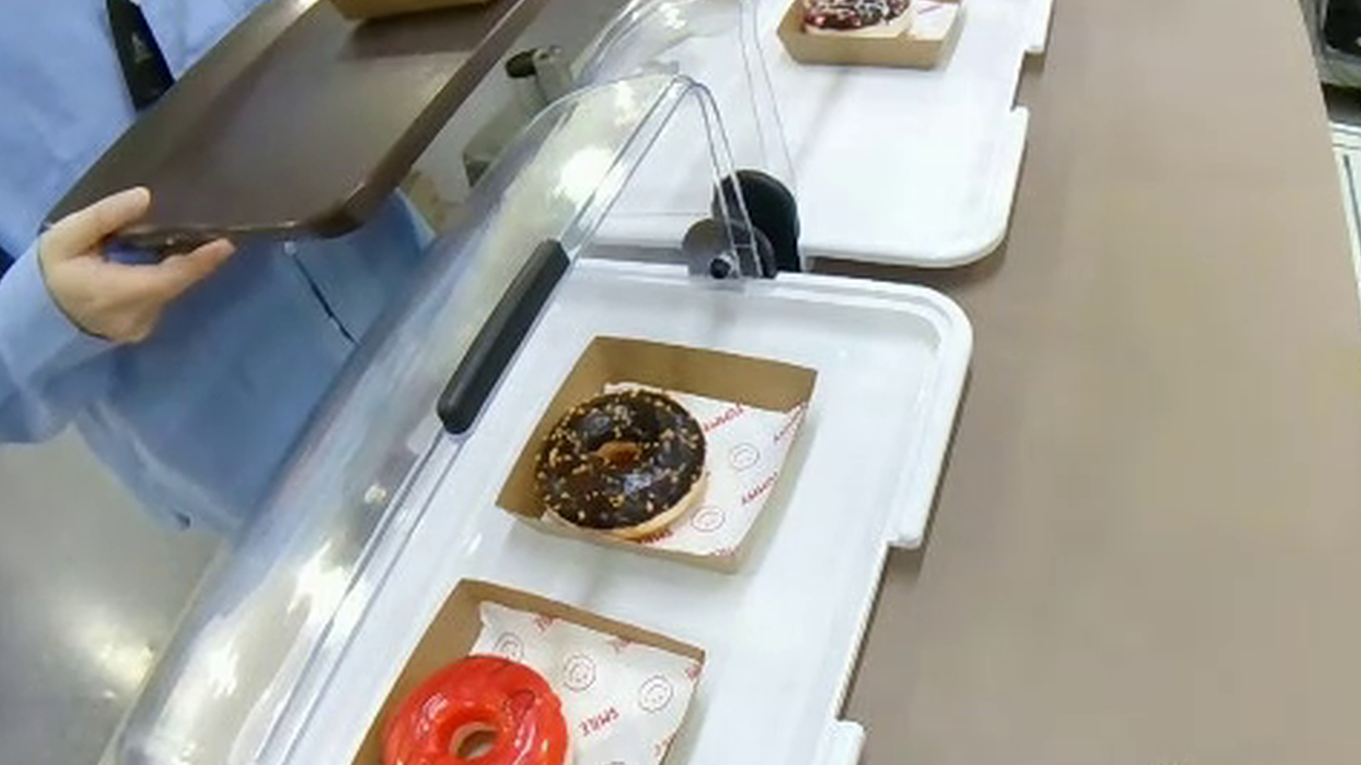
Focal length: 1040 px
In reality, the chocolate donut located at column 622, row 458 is 4 in wide.
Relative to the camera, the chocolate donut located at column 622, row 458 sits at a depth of 22 in.
